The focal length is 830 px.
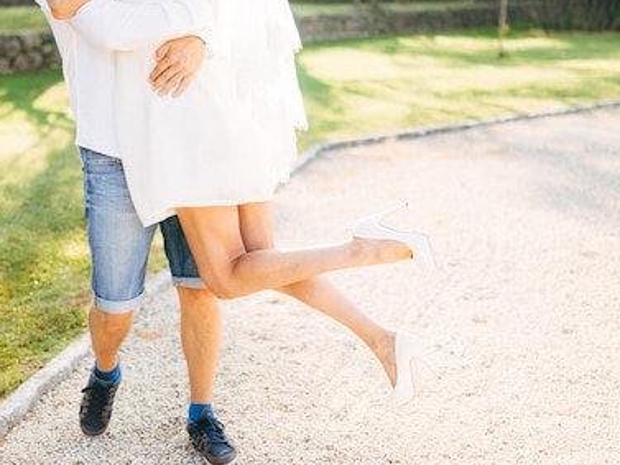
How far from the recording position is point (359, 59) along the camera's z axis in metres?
16.4

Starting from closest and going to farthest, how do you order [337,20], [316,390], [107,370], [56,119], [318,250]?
1. [318,250]
2. [107,370]
3. [316,390]
4. [56,119]
5. [337,20]

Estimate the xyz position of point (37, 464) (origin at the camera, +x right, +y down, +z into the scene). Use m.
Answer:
(-0.95, 0.81, 2.84)

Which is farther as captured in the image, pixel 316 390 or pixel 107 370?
pixel 316 390

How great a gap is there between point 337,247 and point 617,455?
1.27m

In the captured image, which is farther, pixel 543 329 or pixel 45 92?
pixel 45 92

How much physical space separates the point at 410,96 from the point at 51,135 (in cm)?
512

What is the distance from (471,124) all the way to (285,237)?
14.4 ft

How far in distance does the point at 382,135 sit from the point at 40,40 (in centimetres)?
703

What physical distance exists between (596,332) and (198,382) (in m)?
2.00

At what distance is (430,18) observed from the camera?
2455cm

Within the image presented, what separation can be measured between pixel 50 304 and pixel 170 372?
0.98 metres

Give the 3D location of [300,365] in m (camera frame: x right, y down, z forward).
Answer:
(-0.04, 0.59, 3.61)

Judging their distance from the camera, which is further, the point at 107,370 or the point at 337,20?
the point at 337,20

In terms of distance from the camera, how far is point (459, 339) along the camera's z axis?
387cm

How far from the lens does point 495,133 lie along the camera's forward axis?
8801 millimetres

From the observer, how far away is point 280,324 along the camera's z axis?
4.09 metres

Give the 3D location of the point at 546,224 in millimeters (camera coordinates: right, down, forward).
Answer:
(1619, -55, 5667)

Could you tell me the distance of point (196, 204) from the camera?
2.33 metres

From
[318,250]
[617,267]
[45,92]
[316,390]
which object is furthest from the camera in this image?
[45,92]

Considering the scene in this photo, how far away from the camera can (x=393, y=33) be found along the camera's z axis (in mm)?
23093

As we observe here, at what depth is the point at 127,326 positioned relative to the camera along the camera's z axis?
2733 mm

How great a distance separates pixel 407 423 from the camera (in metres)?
3.09
